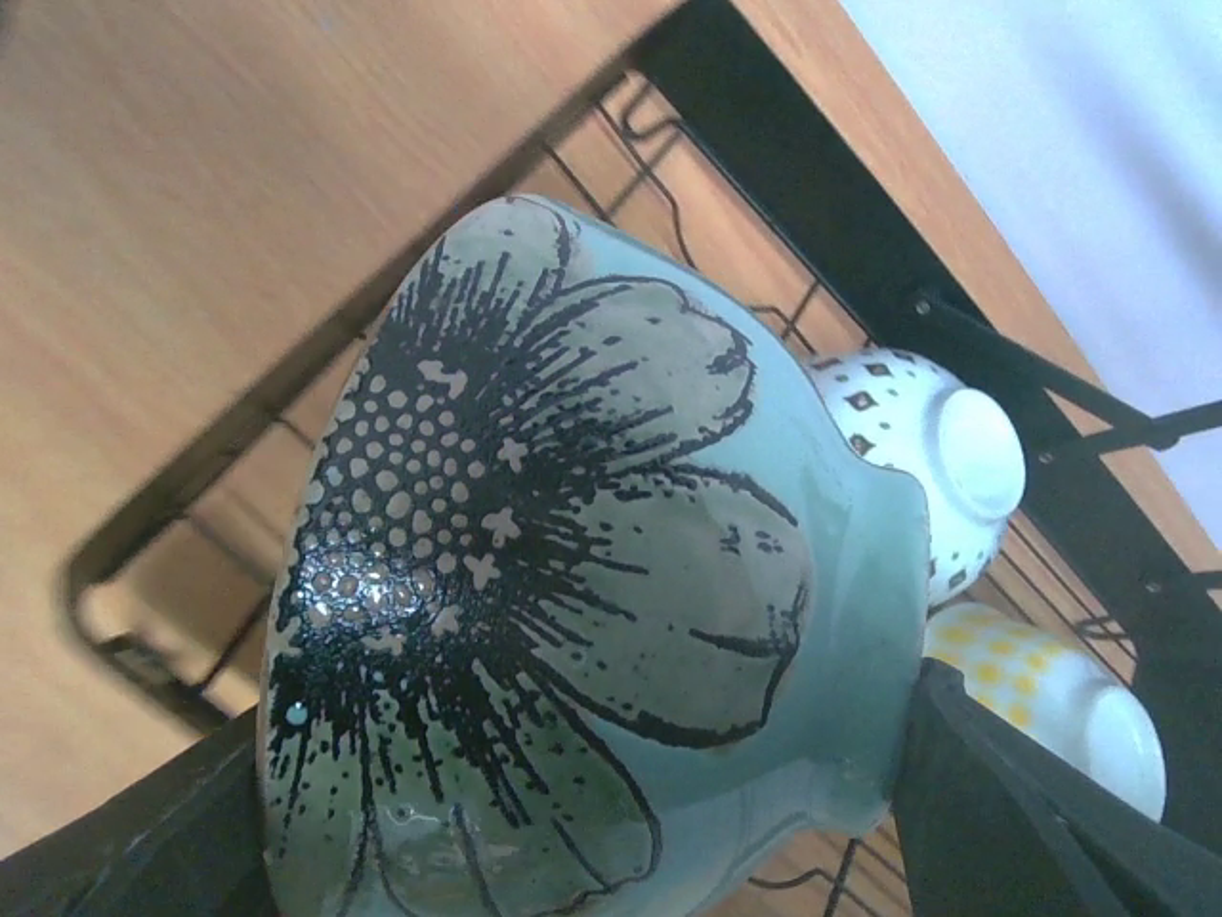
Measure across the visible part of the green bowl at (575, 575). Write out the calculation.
Actual size ≈ 7.5 cm
Opposite edges: (287, 555), (927, 555)
Size in the image = 927 - 287 = 640 px
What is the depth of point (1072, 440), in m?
0.32
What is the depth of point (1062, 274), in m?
0.47
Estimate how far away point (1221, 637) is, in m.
0.36
